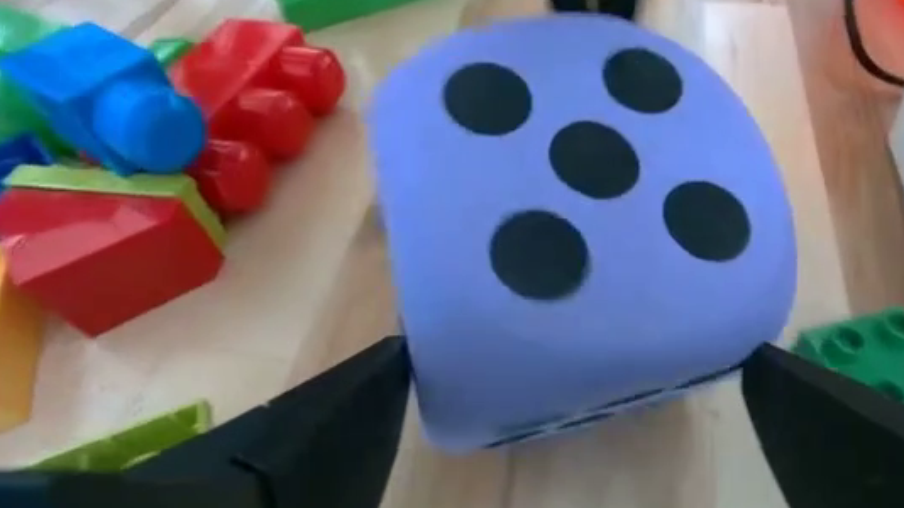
To stop the yellow brick located at [12, 310] from being pushed sideways into the green brick located at [874, 347], which side of the yellow brick located at [12, 310] should a stopper go on, right or left, as the camera sees it? right
A tight bounding box around the purple die located at [584, 204] must grow to also include the yellow brick located at [12, 310]. Which side edge has to be pushed outward, the right or left one? left
If the arm swaps the places of the green brick located at [874, 347] and the purple die located at [584, 204], which way does the purple die located at [584, 204] travel in the image, right or left? right
If the items were numbered upward starting from the bottom of the picture, which of the green brick located at [874, 347] or the purple die located at [584, 204] gets the larger number? the purple die
Plotting raw top-origin pixel (x, y) centers on a standard y-up chart, which point sits nearer the chart's bottom, the purple die located at [584, 204] or the yellow brick located at [12, 310]? the purple die
For the yellow brick located at [12, 310] and the purple die located at [584, 204] to be equally far from the camera by moving only the yellow brick located at [12, 310], should the yellow brick located at [12, 310] go away from the camera or toward the camera? toward the camera
